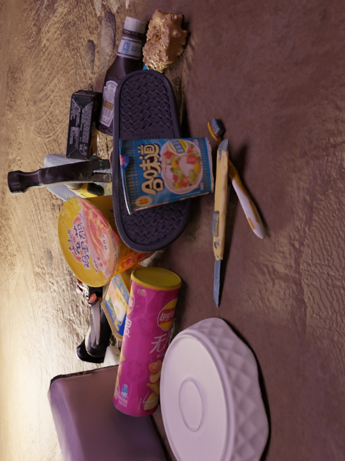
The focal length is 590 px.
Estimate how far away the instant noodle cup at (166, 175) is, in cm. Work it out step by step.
Opposite edges: (121, 175), (213, 175)
True span parallel to the image plane ≈ 11.6 cm
Span in pixels = 213 - 121 = 92 px
Depth = focal length · true span / span in pixels = 590 · 11.6 / 92 = 74.4 cm
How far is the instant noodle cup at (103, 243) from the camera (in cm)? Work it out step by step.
Opposite edges: (66, 200), (120, 273)
True span parallel to the image plane ≈ 13.8 cm
Span in pixels = √((120 - 66)² + (273 - 200)²) = 91 px
Depth = focal length · true span / span in pixels = 590 · 13.8 / 91 = 89.5 cm
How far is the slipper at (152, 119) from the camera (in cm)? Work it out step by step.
Opposite edges: (132, 72), (159, 250)
True span parallel to the image plane ≈ 25.8 cm
Span in pixels = √((159 - 132)² + (250 - 72)²) = 180 px
Depth = focal length · true span / span in pixels = 590 · 25.8 / 180 = 84.6 cm
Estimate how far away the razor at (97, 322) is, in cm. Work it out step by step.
Opposite edges: (94, 287), (93, 363)
True span parallel to the image plane ≈ 13.8 cm
Span in pixels = √((94 - 93)² + (363 - 287)²) = 76 px
Depth = focal length · true span / span in pixels = 590 · 13.8 / 76 = 107.1 cm
